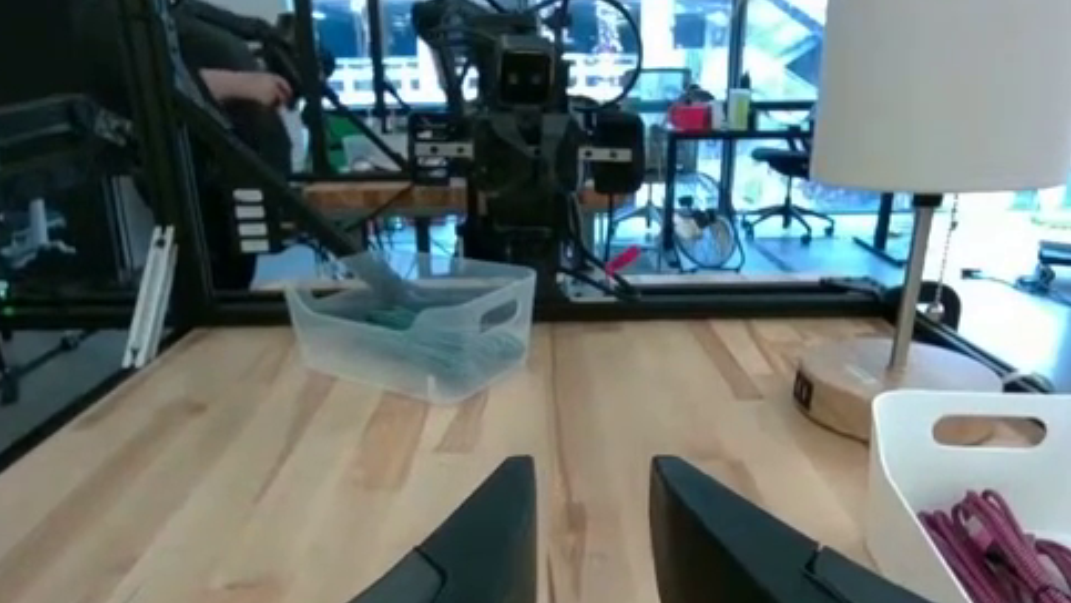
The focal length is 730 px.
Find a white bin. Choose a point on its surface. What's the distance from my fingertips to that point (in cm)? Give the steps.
Where the fingertips would meet: at (607, 498), depth ~ 10.9 cm
White bin: at (437, 355), depth ~ 56.5 cm
Forward = object depth - fingertip depth = 56.5 - 10.9 = 45.6 cm
Right of the fingertips ~ -8.7 cm
Down from the fingertips ~ -3.4 cm
Straight-line distance = sqrt(forward**2 + right**2 + down**2) = sqrt(45.6**2 + (-8.7)**2 + (-3.4)**2) = 46.5 cm
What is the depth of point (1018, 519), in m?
0.395
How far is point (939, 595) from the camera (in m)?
0.295
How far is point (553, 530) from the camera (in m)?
0.411
